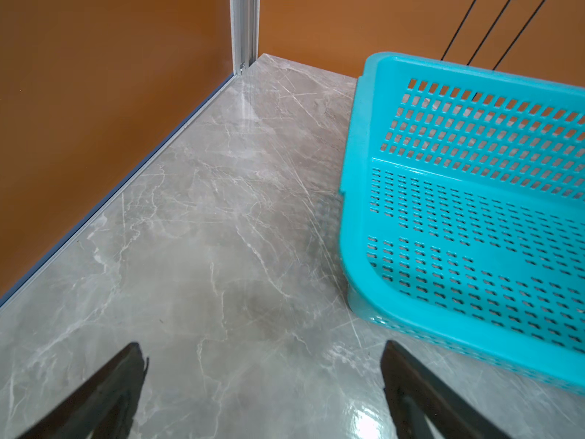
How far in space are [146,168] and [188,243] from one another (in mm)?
115

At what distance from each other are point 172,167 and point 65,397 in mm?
216

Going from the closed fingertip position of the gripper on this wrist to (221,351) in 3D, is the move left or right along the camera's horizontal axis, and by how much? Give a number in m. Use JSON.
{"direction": "left", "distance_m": 0.045}

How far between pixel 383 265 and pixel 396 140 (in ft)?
0.500

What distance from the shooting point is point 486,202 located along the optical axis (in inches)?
12.31

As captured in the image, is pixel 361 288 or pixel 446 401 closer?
pixel 446 401

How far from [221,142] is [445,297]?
0.951ft

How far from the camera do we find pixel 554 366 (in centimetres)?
11.3

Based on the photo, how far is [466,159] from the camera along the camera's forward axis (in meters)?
0.308

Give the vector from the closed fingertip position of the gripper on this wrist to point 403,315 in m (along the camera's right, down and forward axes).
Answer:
(0.059, -0.009, 0.020)

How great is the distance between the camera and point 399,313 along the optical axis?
0.378 feet

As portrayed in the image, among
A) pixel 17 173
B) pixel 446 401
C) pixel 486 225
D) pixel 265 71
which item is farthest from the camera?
pixel 265 71

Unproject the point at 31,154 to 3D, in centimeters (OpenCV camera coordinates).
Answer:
(-23.9, -5.5, 19.7)

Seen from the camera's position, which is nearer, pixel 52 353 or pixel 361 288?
pixel 361 288

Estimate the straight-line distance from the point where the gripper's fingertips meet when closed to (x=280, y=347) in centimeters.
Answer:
10.9

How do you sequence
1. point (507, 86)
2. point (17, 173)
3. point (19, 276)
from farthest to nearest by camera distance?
point (507, 86), point (19, 276), point (17, 173)

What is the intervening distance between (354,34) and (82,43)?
39.5 centimetres

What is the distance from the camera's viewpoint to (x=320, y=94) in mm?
413

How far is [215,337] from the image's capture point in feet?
0.626

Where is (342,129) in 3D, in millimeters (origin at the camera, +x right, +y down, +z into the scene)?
(70, -122, 364)

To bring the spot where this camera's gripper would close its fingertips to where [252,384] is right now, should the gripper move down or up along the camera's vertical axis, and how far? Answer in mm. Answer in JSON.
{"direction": "down", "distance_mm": 63}

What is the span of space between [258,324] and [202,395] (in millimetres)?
60

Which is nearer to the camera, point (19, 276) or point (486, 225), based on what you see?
point (19, 276)

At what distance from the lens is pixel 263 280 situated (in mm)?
223

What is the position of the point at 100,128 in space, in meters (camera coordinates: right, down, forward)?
(-0.219, -0.097, 0.254)

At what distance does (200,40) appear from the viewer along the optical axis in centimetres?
36.8

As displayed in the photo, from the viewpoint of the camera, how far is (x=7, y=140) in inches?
6.99
